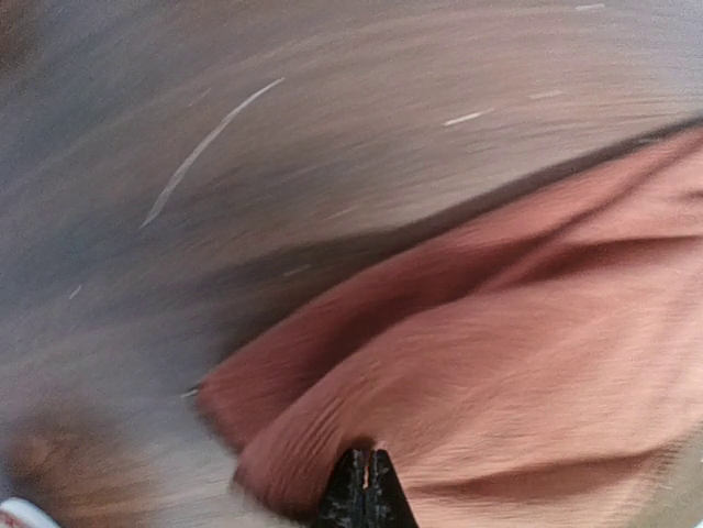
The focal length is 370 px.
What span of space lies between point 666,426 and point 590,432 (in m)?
0.057

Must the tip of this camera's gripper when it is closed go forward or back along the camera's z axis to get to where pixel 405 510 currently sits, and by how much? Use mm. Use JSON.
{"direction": "back", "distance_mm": 28}

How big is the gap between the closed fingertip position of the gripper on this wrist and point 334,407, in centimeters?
1.9

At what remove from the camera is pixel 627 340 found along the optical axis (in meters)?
0.110

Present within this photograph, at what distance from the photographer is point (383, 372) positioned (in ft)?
0.330

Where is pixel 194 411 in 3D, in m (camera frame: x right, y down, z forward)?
(-0.055, 0.045, 0.108)

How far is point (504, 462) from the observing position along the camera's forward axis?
0.362ft

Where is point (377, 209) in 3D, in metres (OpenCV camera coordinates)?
(0.005, -0.019, 0.105)

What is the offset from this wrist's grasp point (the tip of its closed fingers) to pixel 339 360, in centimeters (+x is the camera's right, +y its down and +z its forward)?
(-0.7, -2.9, 0.8)

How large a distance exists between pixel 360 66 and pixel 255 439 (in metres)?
0.116

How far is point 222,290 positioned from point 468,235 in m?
0.074

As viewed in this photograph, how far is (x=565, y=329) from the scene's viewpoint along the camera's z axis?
10.6cm

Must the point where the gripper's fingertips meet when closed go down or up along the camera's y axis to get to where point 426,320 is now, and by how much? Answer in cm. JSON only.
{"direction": "up", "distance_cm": 4.0}

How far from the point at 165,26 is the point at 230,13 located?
0.022 meters

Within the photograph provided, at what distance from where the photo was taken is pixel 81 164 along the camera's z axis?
92 millimetres

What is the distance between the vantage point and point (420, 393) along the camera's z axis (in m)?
0.102

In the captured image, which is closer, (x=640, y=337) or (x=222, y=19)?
(x=222, y=19)

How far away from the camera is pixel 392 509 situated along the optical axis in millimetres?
65

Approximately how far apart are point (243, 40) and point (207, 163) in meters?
0.040

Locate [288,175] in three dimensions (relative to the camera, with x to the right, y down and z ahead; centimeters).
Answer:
(-2.0, -2.8, 10.1)

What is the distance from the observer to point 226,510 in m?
0.116

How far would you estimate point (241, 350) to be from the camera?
10.6 centimetres

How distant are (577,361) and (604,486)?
71mm
